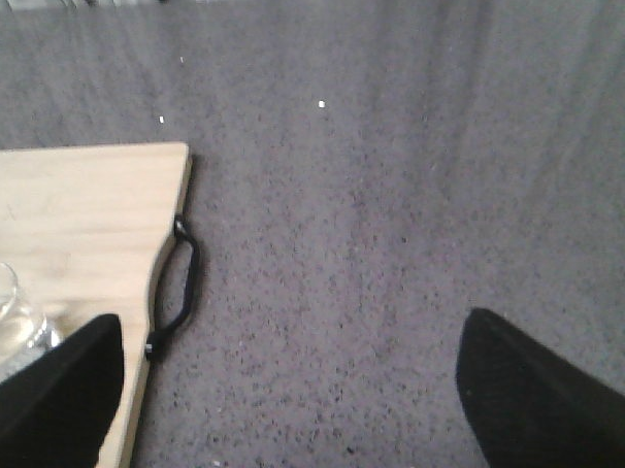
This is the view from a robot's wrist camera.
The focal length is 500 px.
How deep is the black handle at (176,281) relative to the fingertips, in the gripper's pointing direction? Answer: 21.4 cm
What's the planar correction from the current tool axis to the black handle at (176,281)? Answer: left: 8.2 cm and down: 9.9 cm
